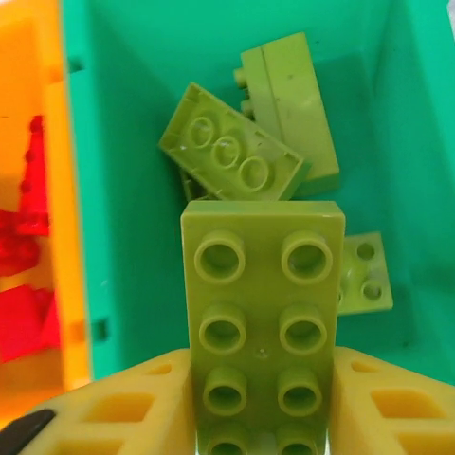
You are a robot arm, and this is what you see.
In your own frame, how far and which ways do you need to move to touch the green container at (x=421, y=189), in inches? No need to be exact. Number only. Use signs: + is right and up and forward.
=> [2, 1, 2]
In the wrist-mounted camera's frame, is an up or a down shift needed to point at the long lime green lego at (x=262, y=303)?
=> up
